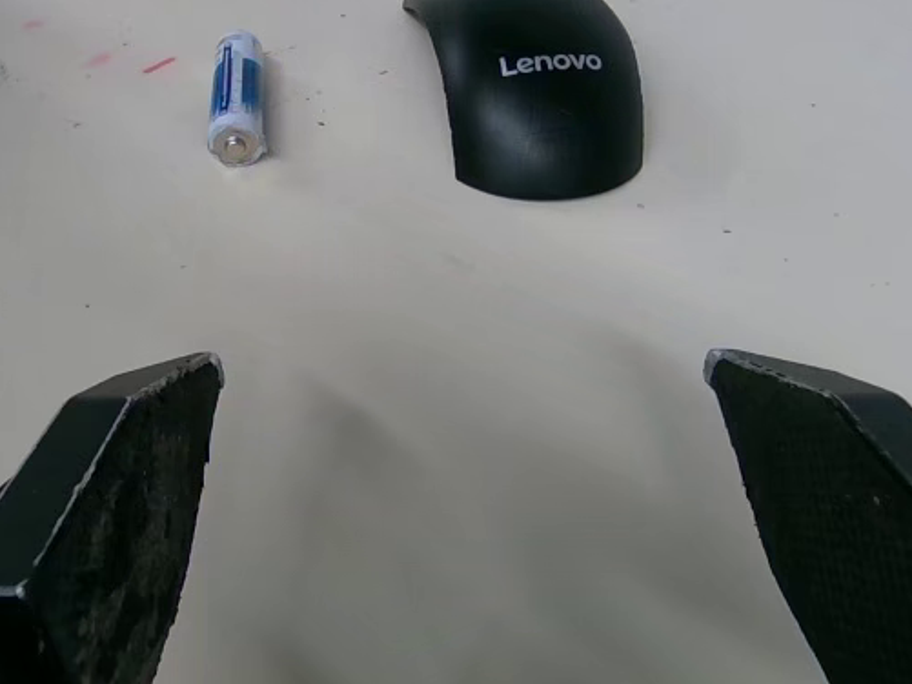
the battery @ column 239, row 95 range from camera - 18.2 cm.
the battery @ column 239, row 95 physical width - 1.3 cm.
